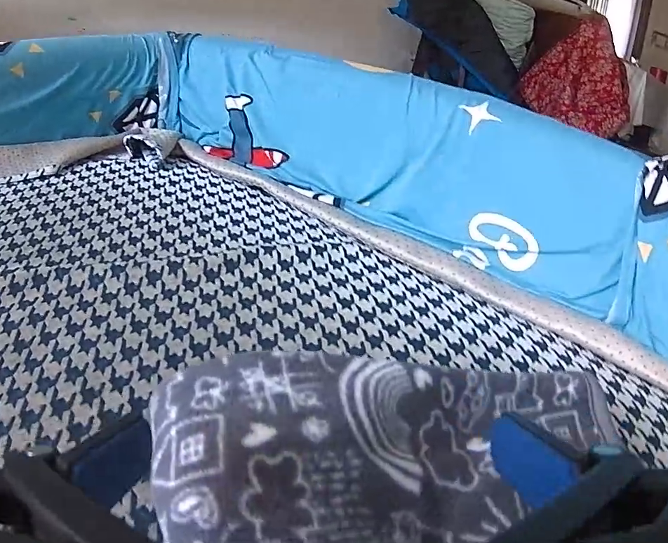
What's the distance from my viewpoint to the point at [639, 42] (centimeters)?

About 356.9 centimeters.

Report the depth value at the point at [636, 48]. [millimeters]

I'd say 3605 millimeters.

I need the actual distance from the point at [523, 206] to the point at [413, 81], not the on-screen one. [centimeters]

19.6 centimeters or so.

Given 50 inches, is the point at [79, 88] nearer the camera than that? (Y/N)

Y

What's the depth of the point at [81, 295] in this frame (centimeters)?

I'd say 38.8 centimeters.

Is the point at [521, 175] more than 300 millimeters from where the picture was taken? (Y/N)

Y

